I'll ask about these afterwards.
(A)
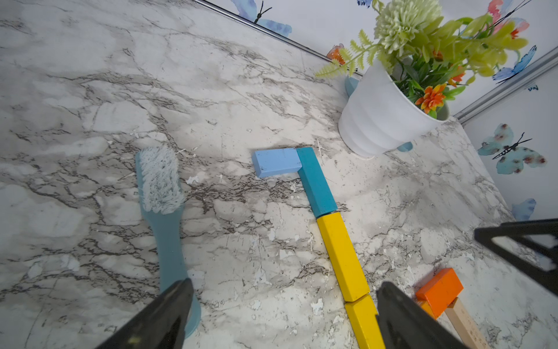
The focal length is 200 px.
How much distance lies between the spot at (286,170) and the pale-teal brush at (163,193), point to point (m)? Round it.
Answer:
0.14 metres
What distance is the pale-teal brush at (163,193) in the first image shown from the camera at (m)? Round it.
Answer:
0.18 metres
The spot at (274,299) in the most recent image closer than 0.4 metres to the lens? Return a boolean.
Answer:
true
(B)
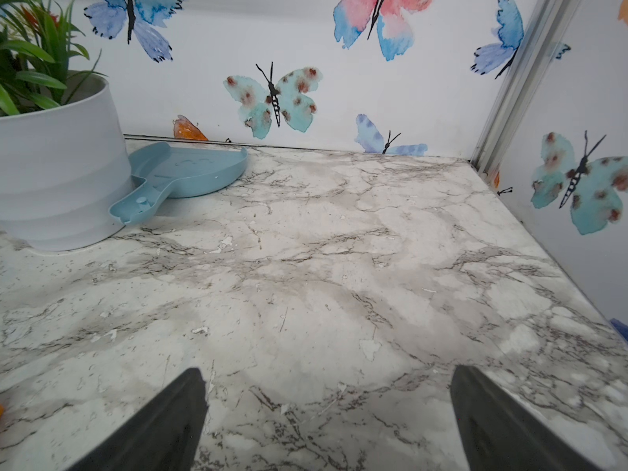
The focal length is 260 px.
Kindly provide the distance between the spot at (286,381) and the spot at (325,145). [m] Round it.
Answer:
0.38 metres
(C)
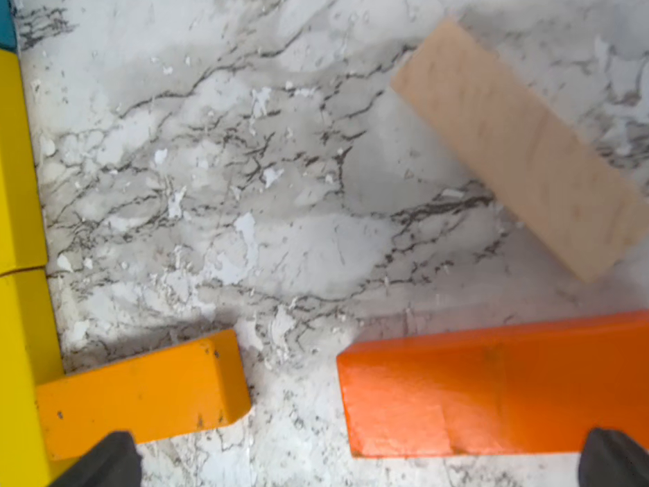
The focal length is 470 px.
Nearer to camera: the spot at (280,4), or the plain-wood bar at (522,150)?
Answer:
the plain-wood bar at (522,150)
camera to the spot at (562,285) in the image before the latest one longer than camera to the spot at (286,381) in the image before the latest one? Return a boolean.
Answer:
true
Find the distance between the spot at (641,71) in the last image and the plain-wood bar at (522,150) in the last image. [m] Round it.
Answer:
0.04 metres
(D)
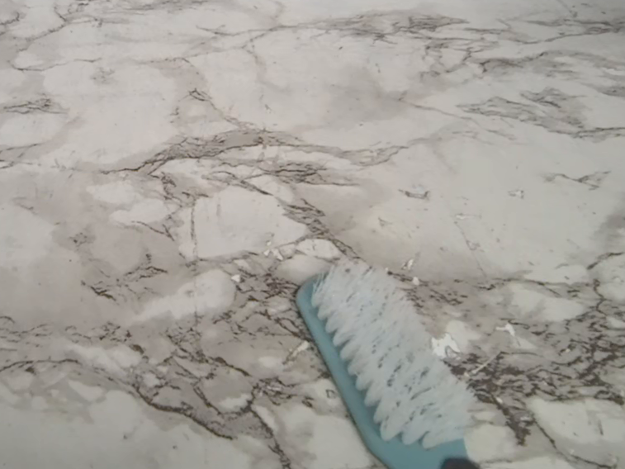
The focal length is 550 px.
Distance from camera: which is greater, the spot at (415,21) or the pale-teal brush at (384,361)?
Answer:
the spot at (415,21)
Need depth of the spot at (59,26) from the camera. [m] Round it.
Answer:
0.35 metres
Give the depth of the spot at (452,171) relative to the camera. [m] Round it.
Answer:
0.31 metres
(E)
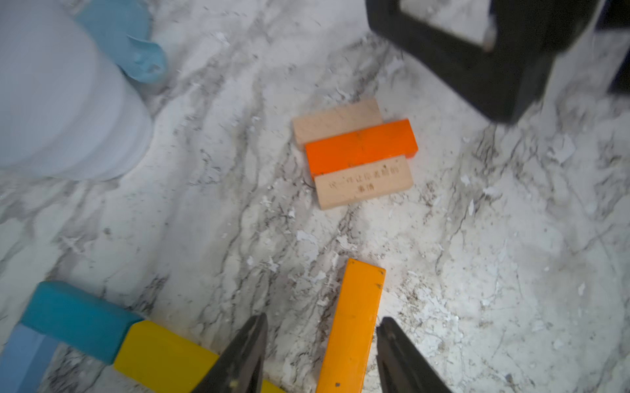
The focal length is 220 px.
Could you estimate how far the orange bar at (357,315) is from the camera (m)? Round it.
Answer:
0.15 metres
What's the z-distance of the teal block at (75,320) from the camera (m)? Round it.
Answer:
0.17 metres
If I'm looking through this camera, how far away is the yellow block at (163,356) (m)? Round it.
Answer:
0.15 metres
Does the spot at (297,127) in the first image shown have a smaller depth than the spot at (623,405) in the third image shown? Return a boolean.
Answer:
false
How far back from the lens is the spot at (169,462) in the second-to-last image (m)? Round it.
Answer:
0.19 metres
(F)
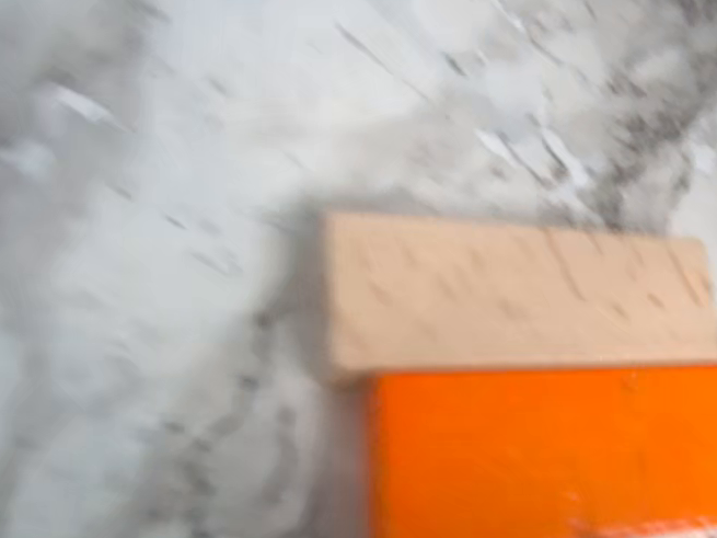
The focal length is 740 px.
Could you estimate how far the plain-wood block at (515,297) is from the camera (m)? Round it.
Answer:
0.13 metres
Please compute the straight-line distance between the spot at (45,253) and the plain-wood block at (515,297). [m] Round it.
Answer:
0.07 metres
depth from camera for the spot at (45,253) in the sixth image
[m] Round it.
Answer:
0.13 metres
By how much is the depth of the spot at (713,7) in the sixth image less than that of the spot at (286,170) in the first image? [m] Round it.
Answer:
0.07 metres
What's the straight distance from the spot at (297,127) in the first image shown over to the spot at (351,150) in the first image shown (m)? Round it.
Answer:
0.10 metres
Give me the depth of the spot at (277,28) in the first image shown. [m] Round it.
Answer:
0.42 metres
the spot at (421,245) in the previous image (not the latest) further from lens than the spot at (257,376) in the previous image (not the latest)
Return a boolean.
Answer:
true
